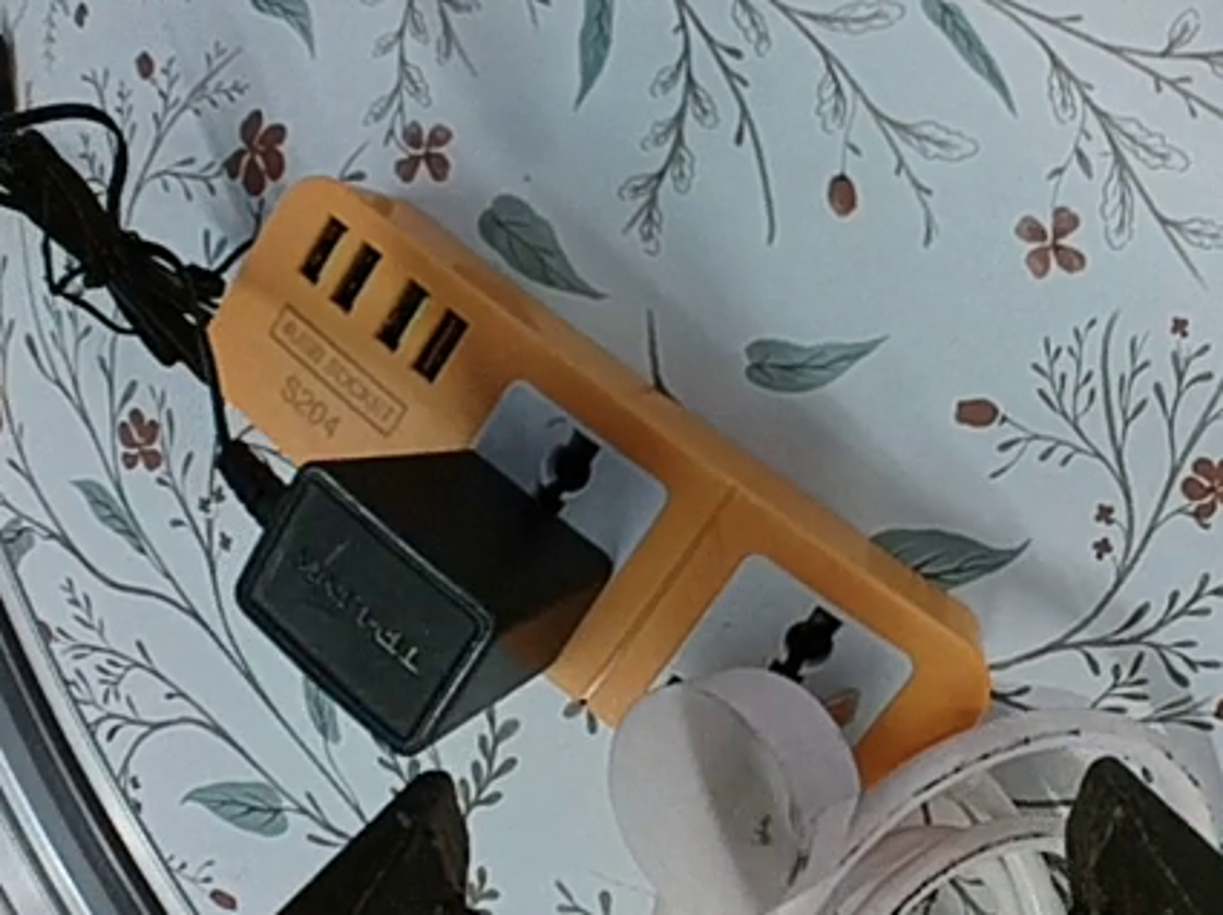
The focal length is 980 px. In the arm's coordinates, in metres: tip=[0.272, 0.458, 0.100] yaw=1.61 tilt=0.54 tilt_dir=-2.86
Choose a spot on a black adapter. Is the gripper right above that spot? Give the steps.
Black adapter: pixel (421, 585)
Going straight down, the gripper lands at: (799, 726)
Error right in the image: about -0.044 m
Error up in the image: about 0.022 m
Image right, in the arm's axes = (cos(yaw), sin(yaw)) = (cos(1.61), sin(1.61)) = (-0.039, 0.999)
Image up, in the arm's axes = (-sin(yaw), cos(yaw)) = (-0.999, -0.039)
Move = error right * image right + error up * image up = -0.044 * (-0.039, 0.999) + 0.022 * (-0.999, -0.039) = (-0.020, -0.045) m
Target = tip + move = (0.272, 0.458) + (-0.020, -0.045) = (0.252, 0.413) m
Distance to move = sqrt((-0.020)^2 + (-0.045)^2) = 0.049 m
Lined up (within 0.02 m)? 0.049 >= 0.02, so no
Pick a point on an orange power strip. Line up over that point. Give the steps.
Orange power strip: pixel (369, 335)
Going straight down, the gripper lands at: (799, 726)
Error right in the image: about -0.079 m
Error up in the image: about 0.057 m
Image right, in the arm's axes = (cos(yaw), sin(yaw)) = (cos(1.61), sin(1.61)) = (-0.039, 0.999)
Image up, in the arm's axes = (-sin(yaw), cos(yaw)) = (-0.999, -0.039)
Move = error right * image right + error up * image up = -0.079 * (-0.039, 0.999) + 0.057 * (-0.999, -0.039) = (-0.054, -0.081) m
Target = tip + move = (0.272, 0.458) + (-0.054, -0.081) = (0.218, 0.377) m
Distance to move = sqrt((-0.054)^2 + (-0.081)^2) = 0.097 m
Lined up before moving (within 0.02 m)? 0.097 >= 0.02, so no
